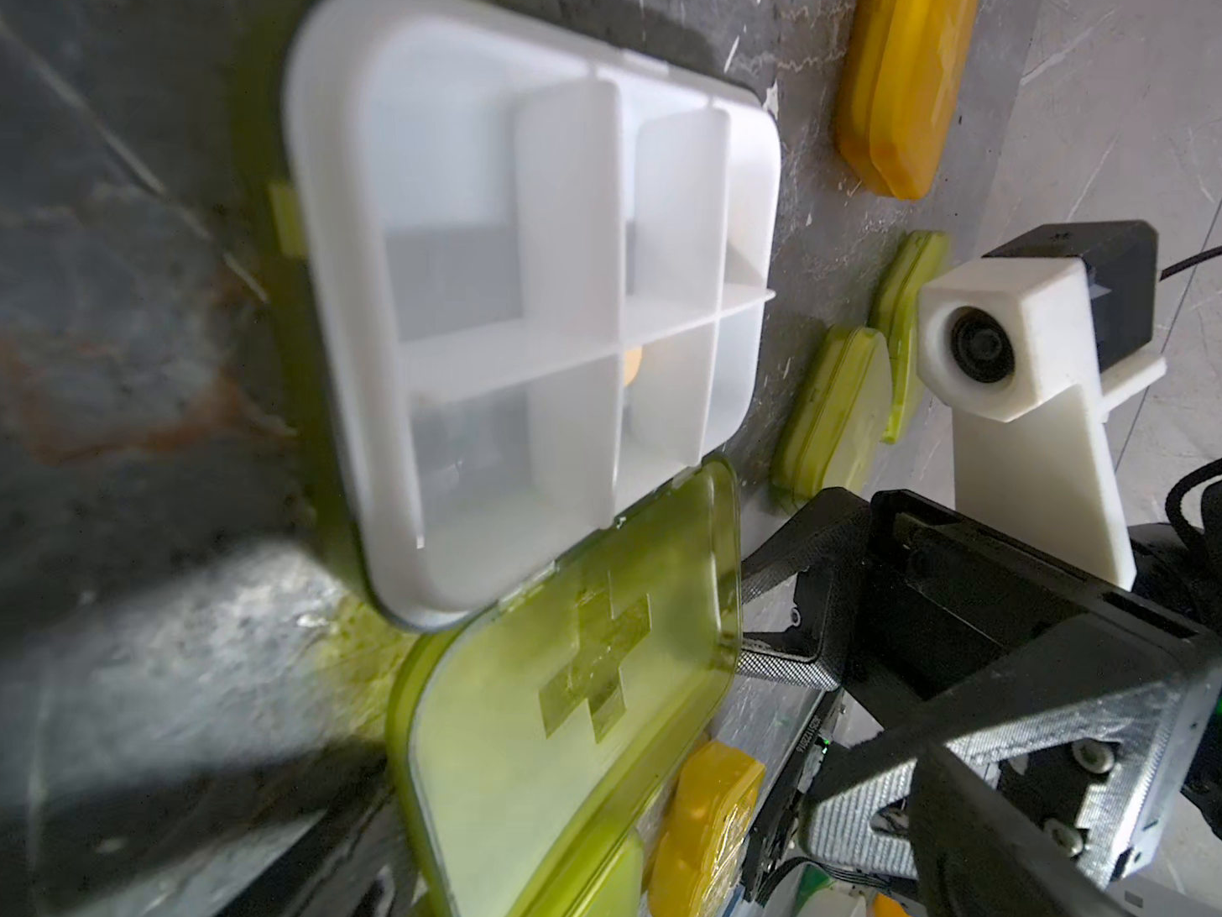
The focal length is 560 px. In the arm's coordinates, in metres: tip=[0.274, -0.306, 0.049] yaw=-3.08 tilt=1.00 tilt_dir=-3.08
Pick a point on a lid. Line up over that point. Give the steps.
Lid: pixel (558, 711)
Spot straight below the gripper: (541, 710)
Offset right in the image: about 0.004 m
Offset up in the image: about -0.003 m
Image right, in the arm's axes = (cos(yaw), sin(yaw)) = (cos(-3.08), sin(-3.08)) = (-0.998, -0.062)
Image up, in the arm's axes = (-sin(yaw), cos(yaw)) = (0.062, -0.998)
Move = offset right * image right + offset up * image up = 0.004 * (-0.998, -0.062) + (-0.003) * (0.062, -0.998) = (-0.004, 0.003) m
New position = tip + move = (0.274, -0.306) + (-0.004, 0.003) = (0.270, -0.303) m
Length of the move = sqrt((-0.004)^2 + 0.003^2) = 0.005 m
Already lined up (within 0.02 m)? 0.005 < 0.02, so yes
